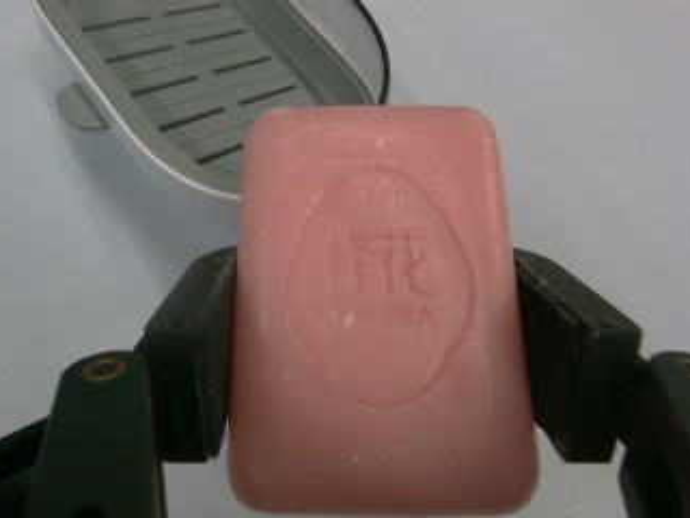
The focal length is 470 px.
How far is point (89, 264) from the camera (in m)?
0.171
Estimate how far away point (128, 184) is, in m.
0.184
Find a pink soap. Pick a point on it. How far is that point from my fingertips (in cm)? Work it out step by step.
Where the fingertips would meet: at (368, 286), depth ≈ 11.2 cm
Pink soap: at (384, 428), depth ≈ 6.9 cm
Ahead = object depth − fingertip depth = 6.9 − 11.2 = -4.3 cm
Right of the fingertips ≈ -0.1 cm
Down from the fingertips ≈ 1.8 cm
Straight-line distance = √(ahead² + right² + down²) = √((-4.3)² + (-0.1)² + 1.8²) = 4.7 cm
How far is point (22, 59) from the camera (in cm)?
20.4
